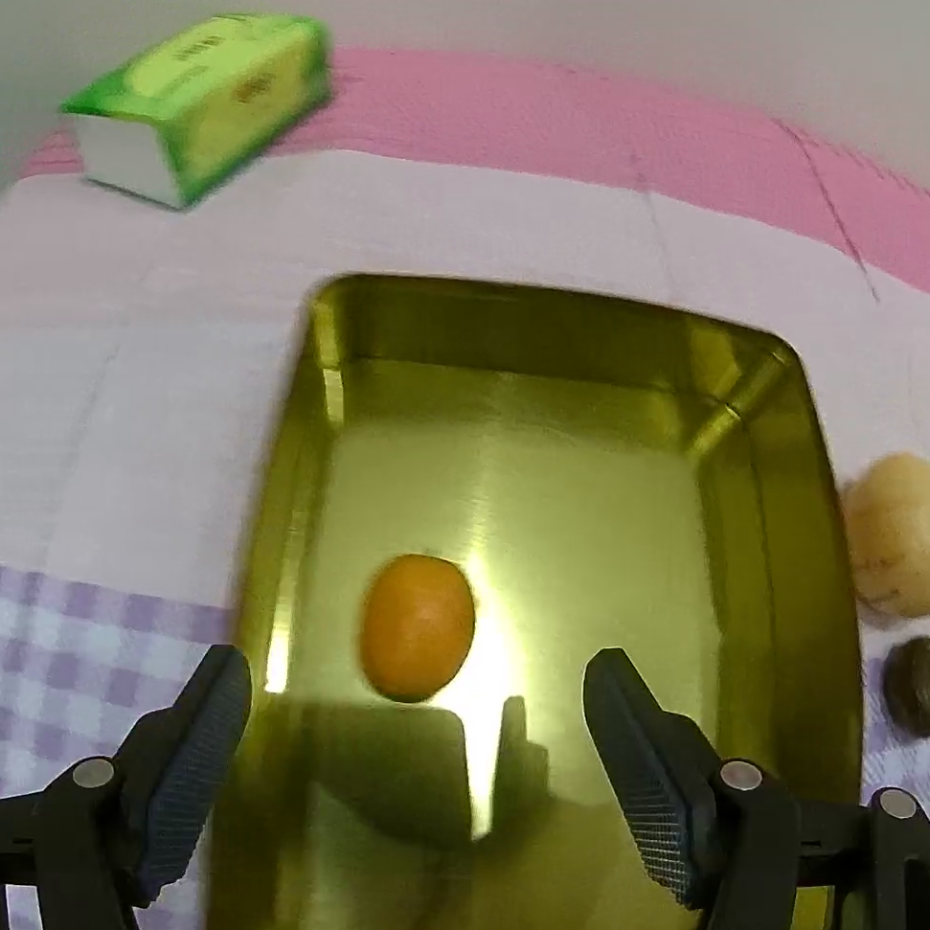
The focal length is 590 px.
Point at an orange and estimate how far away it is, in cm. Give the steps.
Pixel: (419, 605)
Opposite edges: (408, 701), (426, 555)
Size in pixels = √((426 − 408)² + (701 − 555)²) = 147 px
Actual size ≈ 4.2 cm
Distance from the camera = focal length × actual size / size in pixels = 590 × 4.2 / 147 = 16.9 cm
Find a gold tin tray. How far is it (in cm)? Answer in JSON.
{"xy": [436, 904], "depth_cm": 15.2}
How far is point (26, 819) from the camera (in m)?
0.06
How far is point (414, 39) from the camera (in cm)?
32.9
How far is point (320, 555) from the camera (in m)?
0.20
